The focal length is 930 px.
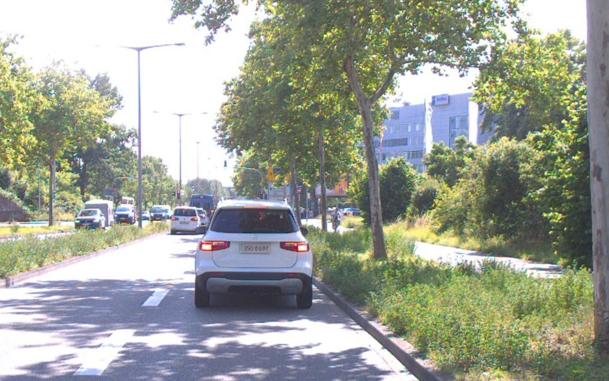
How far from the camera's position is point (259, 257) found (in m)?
13.5

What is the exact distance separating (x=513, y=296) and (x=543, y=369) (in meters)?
4.60

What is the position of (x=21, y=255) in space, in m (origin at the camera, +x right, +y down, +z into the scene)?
(-6.31, 1.39, 20.23)

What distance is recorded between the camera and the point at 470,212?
43216 mm

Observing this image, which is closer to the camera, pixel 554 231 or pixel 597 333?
pixel 597 333

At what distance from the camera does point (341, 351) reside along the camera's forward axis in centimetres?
992

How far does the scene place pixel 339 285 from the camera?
52.7ft

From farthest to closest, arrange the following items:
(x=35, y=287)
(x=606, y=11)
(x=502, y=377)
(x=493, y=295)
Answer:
(x=35, y=287) → (x=493, y=295) → (x=606, y=11) → (x=502, y=377)

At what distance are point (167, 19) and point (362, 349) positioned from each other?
16.4 m

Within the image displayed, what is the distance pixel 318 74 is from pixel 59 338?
600 inches

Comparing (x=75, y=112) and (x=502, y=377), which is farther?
(x=75, y=112)

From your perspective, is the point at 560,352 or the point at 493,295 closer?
the point at 560,352

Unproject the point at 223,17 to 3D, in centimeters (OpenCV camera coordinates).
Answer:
(-216, -436, 2450)

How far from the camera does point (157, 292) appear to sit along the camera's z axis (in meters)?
16.7

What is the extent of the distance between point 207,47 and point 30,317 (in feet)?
43.4

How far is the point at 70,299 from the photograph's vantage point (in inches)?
603

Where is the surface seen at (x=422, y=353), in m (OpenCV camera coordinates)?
(1.13, 1.50, 8.99)

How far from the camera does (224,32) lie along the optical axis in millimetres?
24729

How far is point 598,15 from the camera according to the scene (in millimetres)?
9486

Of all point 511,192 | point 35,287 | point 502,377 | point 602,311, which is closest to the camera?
point 502,377

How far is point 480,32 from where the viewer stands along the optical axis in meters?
24.5

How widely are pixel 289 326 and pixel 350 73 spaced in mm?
13449

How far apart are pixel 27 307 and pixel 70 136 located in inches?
2157
